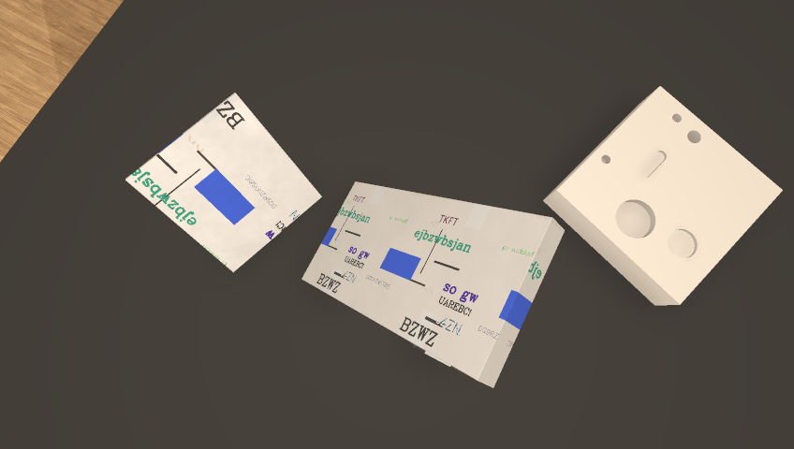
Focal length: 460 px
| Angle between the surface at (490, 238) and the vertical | 44 deg |
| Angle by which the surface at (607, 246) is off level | 90 deg |
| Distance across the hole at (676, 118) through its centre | 1 centimetre |
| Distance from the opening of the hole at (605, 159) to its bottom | 1 centimetre |
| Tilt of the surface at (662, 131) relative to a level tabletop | 0 deg |
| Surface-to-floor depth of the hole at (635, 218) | 1 centimetre |
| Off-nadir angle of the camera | 11 deg |
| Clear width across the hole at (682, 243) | 3 centimetres |
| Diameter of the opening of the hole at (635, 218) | 4 centimetres |
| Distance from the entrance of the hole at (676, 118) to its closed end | 1 centimetre |
